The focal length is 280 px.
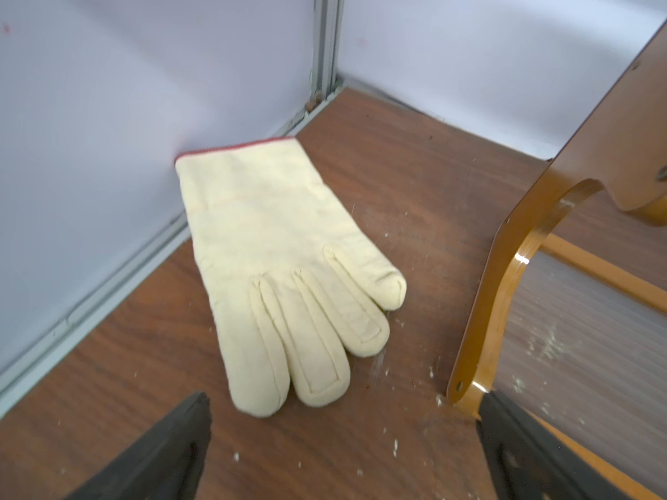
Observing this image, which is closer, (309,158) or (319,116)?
(309,158)

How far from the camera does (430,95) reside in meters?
0.43

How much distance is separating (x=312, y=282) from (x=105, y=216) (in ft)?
0.63

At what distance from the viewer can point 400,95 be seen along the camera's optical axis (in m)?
0.45

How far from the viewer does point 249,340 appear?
0.620 feet

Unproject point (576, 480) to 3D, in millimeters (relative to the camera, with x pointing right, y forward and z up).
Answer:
(49, 55, -43)

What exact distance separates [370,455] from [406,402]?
3.8 centimetres

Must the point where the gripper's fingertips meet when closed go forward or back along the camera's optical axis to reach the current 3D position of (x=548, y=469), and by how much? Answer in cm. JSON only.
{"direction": "back", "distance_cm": 3.5}

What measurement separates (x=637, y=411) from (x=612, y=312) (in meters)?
0.08

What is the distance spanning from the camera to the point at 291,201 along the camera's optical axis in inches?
10.49

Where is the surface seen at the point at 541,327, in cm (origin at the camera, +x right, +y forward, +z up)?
(17.2, 22.8, -6.0)

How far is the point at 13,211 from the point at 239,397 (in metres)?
0.19

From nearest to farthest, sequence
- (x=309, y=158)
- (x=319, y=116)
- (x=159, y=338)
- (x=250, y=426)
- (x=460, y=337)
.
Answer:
(x=250, y=426) < (x=159, y=338) < (x=460, y=337) < (x=309, y=158) < (x=319, y=116)

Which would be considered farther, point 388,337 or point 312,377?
point 388,337

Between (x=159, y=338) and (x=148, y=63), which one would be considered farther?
(x=148, y=63)

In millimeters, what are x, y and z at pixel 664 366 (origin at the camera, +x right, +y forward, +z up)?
(265, 217, -88)

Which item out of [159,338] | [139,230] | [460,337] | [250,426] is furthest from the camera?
[139,230]

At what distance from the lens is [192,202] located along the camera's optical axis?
24.9 cm

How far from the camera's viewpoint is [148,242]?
26.7cm

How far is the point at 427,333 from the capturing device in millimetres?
218

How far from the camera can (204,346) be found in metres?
0.20

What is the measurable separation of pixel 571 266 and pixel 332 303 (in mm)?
244

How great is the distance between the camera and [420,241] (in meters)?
0.27

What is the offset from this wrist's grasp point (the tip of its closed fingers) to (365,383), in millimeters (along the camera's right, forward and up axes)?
(19, 97, -36)

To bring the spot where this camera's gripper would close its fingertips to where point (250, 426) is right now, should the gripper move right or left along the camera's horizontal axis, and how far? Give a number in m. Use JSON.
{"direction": "left", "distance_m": 0.053}

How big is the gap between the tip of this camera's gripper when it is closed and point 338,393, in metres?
0.09

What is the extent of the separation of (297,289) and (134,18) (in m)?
0.23
